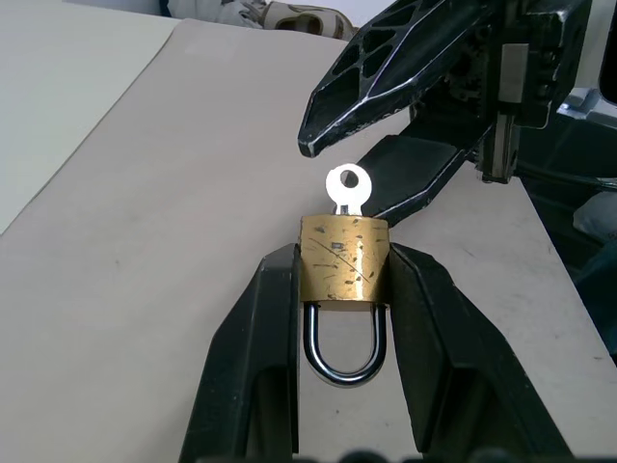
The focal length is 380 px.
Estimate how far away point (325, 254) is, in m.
0.10
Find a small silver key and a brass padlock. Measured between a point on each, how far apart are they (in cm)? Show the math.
Small silver key: pixel (347, 187), depth ≈ 11.4 cm
Brass padlock: pixel (343, 260), depth ≈ 9.6 cm
Difference in the image plane ≈ 2.1 cm
Depth difference = 11.4 - 9.6 = 1.8 cm
Straight-line distance = sqrt(difference in the image plane^2 + depth difference^2) = sqrt(2.1^2 + 1.8^2) = 2.8 cm
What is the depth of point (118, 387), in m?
0.18
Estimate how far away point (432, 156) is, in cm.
12.2
